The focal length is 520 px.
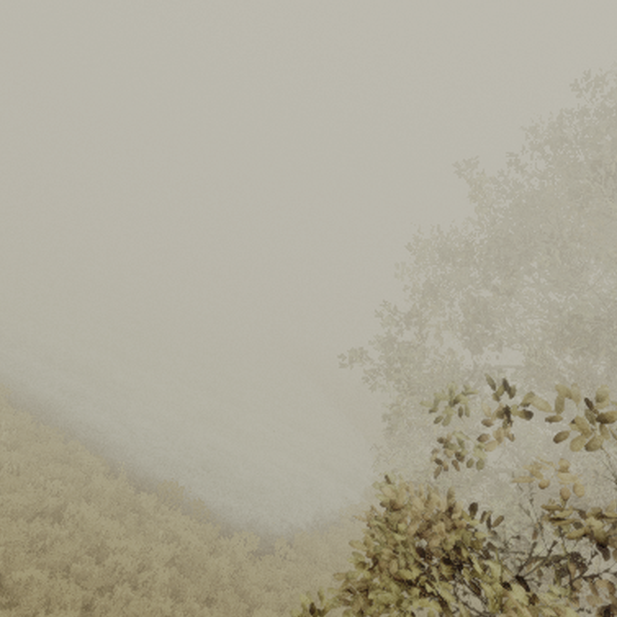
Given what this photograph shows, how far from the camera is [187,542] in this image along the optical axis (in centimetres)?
1044

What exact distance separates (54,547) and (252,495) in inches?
295

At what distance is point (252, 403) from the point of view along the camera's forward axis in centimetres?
2908

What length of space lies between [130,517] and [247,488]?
6077 millimetres

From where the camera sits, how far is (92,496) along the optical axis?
11.1 metres

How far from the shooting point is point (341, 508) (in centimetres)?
1654

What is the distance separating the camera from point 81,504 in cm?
989

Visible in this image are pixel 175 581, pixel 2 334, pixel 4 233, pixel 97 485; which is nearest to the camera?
pixel 175 581

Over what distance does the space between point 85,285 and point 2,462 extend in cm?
3330

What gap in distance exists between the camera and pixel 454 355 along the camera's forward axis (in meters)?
14.6

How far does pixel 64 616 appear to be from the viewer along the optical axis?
7442 mm

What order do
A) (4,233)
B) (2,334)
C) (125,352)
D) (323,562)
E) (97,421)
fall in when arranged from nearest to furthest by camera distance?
1. (323,562)
2. (97,421)
3. (2,334)
4. (125,352)
5. (4,233)

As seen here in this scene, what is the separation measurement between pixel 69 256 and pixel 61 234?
20852 millimetres

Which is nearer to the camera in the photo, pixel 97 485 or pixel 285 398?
pixel 97 485

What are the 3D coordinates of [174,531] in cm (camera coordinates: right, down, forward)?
(-276, 463, 1098)

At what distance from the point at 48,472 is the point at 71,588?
148 inches

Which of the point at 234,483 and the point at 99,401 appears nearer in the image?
the point at 234,483

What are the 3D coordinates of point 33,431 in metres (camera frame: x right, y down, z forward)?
(-6.51, 2.94, 12.75)
